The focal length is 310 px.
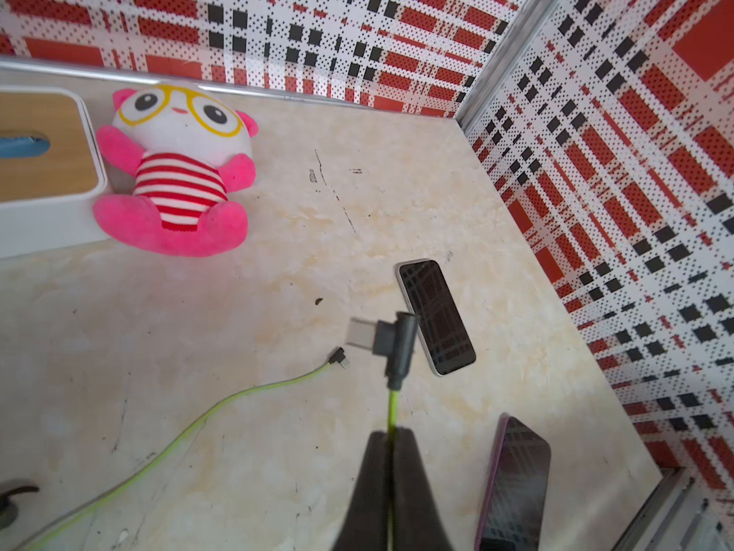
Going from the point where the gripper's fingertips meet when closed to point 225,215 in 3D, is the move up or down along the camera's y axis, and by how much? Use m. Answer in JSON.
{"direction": "up", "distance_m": 0.102}

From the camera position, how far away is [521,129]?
2.019 feet

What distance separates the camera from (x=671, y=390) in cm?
45.9

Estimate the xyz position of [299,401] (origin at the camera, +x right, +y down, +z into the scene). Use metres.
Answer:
(-0.066, 0.117, 0.316)

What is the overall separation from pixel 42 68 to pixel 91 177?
258 mm

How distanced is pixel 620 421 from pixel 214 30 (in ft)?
2.66

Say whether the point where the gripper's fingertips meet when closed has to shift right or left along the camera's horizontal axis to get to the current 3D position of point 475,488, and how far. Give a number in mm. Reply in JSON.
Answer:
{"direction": "right", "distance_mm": 113}

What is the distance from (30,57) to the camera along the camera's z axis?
41.0 cm

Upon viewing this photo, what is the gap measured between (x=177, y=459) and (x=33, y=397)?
0.11 meters

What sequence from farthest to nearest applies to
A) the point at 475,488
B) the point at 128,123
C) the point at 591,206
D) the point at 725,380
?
the point at 591,206 > the point at 725,380 > the point at 475,488 > the point at 128,123

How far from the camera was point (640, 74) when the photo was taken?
0.43 metres

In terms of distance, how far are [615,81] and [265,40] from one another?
55.4 centimetres

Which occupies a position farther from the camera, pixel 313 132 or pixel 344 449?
pixel 313 132

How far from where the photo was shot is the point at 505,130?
0.65 metres

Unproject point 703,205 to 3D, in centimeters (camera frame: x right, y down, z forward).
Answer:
(46.9, -9.2, 39.5)

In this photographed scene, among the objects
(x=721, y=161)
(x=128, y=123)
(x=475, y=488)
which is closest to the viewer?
(x=128, y=123)

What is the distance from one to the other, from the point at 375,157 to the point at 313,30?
20.1 centimetres

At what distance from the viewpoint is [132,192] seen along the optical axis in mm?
317

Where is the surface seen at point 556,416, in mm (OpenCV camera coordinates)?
(266, 184, 415)

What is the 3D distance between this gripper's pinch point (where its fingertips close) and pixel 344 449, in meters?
0.24

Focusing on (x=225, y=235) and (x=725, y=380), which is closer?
(x=225, y=235)

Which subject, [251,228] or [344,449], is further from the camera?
[251,228]

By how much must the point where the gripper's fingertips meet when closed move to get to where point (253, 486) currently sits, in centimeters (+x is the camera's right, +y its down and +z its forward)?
(-10.3, 11.9, 17.8)

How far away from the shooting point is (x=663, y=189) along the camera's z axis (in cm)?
43.1

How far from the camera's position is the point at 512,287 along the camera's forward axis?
50.3 centimetres

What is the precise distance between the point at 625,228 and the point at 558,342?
0.690ft

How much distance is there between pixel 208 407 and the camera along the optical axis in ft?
0.95
